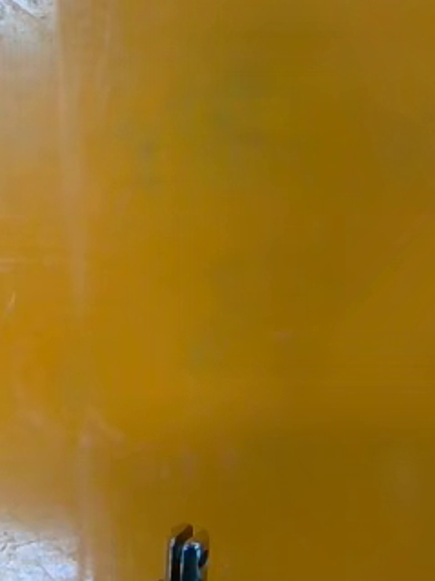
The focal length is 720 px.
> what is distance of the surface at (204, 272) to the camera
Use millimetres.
143 mm
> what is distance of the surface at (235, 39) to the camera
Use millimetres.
132 mm
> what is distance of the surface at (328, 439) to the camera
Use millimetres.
157 mm
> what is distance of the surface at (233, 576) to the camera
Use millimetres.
165 mm
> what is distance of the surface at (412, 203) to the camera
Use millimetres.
144 mm
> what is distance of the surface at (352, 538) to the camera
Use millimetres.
165 mm
